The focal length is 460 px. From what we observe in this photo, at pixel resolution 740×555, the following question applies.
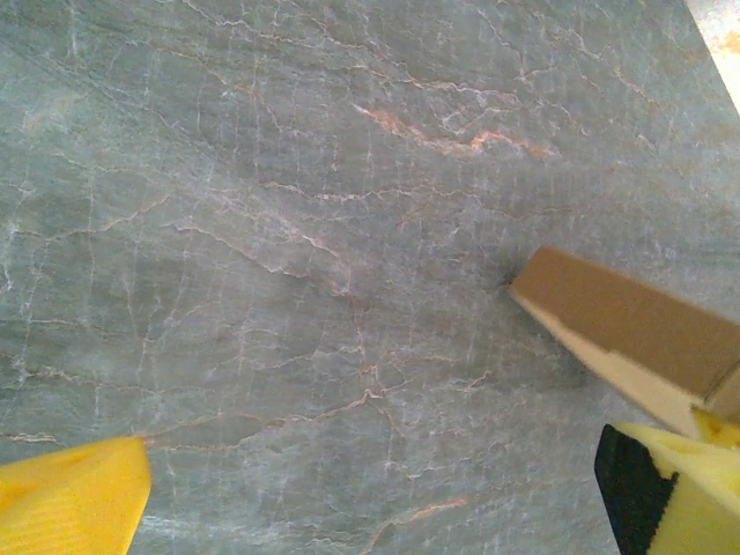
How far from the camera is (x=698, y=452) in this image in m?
0.075

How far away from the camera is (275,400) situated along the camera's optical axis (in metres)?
0.244

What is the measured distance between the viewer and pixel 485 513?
353 mm

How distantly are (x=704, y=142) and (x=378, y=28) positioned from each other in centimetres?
44.5

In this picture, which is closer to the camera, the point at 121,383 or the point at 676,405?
the point at 121,383

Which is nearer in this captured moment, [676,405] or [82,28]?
[82,28]

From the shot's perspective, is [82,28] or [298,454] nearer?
[82,28]

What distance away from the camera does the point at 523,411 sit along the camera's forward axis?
14.41 inches

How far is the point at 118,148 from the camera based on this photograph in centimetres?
19.1

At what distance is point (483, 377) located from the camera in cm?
33.5

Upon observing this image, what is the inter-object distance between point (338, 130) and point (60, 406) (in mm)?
186

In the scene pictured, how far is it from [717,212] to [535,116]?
35.9 cm

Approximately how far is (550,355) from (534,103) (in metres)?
0.202

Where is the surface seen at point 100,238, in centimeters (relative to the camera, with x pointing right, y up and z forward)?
(-11.2, 1.7, 19.1)

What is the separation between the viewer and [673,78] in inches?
17.59

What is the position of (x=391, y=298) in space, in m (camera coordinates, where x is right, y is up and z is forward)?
(0.017, -0.012, 0.280)

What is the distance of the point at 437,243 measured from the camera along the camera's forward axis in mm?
297
